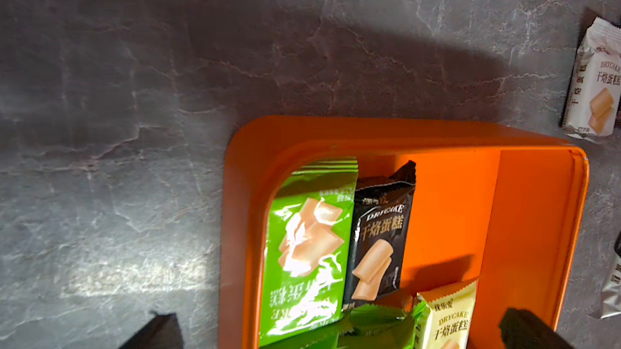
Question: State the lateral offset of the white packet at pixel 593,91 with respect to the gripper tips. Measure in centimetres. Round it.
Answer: Right: 19 cm

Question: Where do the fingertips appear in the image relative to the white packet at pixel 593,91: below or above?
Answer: Below

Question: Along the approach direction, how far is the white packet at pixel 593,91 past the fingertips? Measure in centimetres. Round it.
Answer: 18 cm

